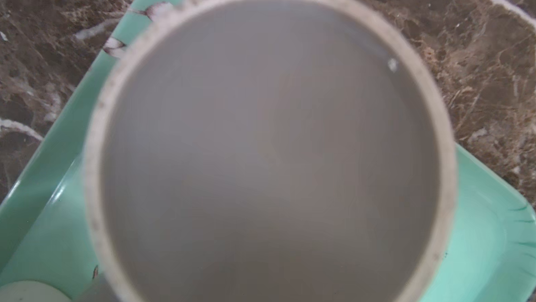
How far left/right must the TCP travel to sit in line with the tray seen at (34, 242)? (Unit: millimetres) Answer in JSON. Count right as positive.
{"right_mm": -186}
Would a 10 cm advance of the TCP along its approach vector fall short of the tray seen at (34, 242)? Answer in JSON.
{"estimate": false}
